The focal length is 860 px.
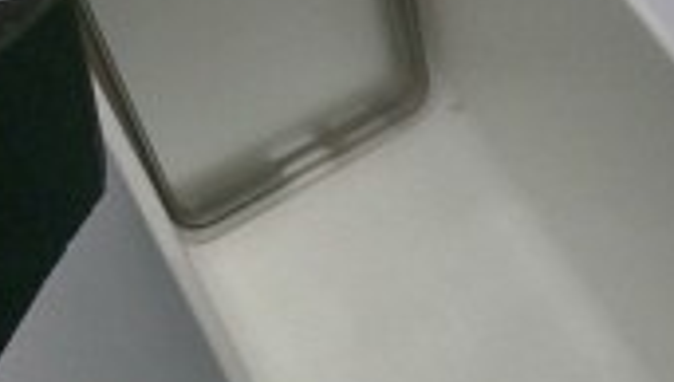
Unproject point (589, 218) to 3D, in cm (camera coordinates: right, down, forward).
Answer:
(6.1, 0.7, 20.3)

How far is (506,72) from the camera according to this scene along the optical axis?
20.9 centimetres

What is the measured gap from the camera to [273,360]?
0.718 feet

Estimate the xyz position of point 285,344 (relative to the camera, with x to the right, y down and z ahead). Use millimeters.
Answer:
(-12, 37, 220)

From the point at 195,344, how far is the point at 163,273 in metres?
0.021

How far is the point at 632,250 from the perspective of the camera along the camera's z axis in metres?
0.192

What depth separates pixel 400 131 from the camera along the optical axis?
0.242 m

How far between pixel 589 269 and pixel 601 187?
33mm

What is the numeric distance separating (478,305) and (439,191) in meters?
0.033

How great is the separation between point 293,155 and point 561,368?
9.0 cm

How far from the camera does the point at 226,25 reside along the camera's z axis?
209mm

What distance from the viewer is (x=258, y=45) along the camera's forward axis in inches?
8.58

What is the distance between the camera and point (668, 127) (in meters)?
0.157

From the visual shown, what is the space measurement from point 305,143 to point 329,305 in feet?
0.149

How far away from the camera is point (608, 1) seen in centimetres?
15.6

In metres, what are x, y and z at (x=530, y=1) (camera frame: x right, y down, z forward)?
(0.043, -0.042, 0.183)

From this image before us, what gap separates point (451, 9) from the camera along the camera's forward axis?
220 millimetres
